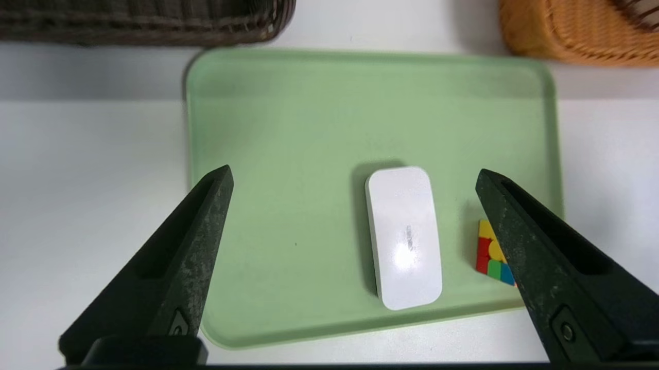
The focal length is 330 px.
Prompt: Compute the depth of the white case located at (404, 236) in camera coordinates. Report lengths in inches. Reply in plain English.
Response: I'd say 11.8 in.

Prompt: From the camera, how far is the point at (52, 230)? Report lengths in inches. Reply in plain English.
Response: Maybe 10.8 in.

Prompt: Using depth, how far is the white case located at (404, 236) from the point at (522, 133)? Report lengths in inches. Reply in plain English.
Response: About 7.6 in, straight-line.

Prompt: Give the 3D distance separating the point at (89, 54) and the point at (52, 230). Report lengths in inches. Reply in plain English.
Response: It's about 6.1 in.

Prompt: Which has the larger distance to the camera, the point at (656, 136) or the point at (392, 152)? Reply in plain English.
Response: The point at (656, 136), it's more distant.

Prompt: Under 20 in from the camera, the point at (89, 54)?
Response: yep

